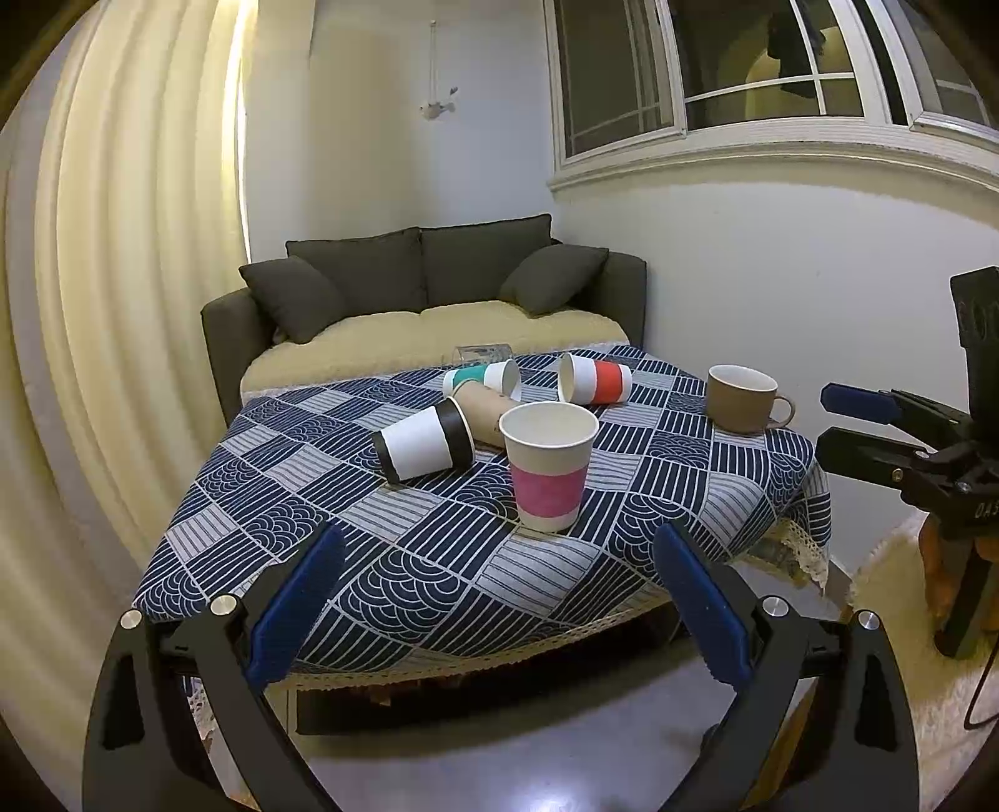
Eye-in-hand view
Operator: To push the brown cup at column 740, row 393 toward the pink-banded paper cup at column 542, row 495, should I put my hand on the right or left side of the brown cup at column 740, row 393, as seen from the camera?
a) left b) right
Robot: b
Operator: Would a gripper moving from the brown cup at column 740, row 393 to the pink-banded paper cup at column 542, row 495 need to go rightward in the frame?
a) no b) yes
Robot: a
